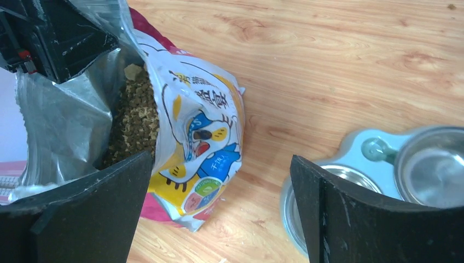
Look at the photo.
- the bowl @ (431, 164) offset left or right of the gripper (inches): right by 11.6
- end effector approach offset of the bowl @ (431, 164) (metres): 0.094
